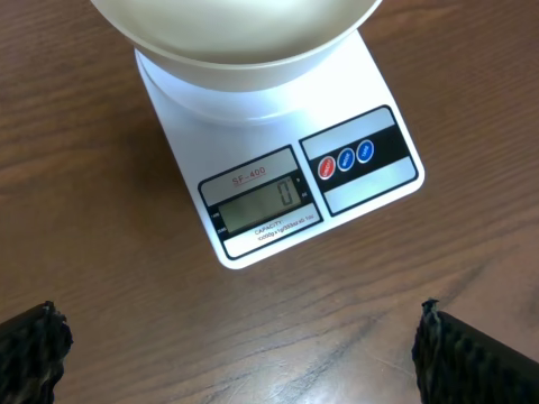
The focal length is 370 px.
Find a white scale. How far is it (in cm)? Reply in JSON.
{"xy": [298, 156], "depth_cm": 24.1}
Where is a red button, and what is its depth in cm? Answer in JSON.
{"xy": [327, 166], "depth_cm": 24.2}
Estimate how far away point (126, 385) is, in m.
0.24
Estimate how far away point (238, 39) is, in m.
0.24
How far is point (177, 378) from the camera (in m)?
0.24
